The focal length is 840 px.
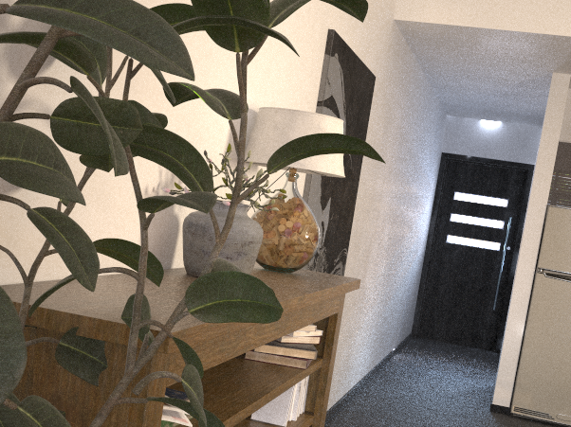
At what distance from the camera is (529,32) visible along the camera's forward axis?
18.0 feet

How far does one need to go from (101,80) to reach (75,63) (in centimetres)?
59

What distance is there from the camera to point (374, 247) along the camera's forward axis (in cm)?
647

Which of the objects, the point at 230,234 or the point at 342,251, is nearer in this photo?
the point at 230,234

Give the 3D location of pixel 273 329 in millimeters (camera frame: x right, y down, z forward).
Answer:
(-33, 328, 2342)

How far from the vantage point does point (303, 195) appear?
4115mm

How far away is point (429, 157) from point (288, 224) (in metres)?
6.26

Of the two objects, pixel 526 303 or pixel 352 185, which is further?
pixel 526 303

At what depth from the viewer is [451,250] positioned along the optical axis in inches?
404

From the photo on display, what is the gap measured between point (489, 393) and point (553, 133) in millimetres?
2384

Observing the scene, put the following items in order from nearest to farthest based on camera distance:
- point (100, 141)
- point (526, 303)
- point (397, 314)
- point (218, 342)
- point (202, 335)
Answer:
point (100, 141) → point (202, 335) → point (218, 342) → point (526, 303) → point (397, 314)

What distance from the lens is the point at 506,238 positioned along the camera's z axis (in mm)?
10012

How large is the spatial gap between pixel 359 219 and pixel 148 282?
11.9 feet

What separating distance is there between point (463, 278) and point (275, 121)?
7632 mm

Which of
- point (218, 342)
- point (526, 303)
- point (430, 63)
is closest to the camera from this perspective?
point (218, 342)

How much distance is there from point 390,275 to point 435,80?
1.85 meters

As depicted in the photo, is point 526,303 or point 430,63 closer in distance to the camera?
point 526,303

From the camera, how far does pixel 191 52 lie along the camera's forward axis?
258 centimetres

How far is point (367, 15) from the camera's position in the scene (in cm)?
491

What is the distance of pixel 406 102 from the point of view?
6863mm

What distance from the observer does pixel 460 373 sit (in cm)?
822

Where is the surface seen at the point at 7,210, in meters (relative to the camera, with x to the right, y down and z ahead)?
(-0.58, 0.00, 1.77)

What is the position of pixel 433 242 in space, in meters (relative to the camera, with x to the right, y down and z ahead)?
(1.82, 0.36, 10.29)
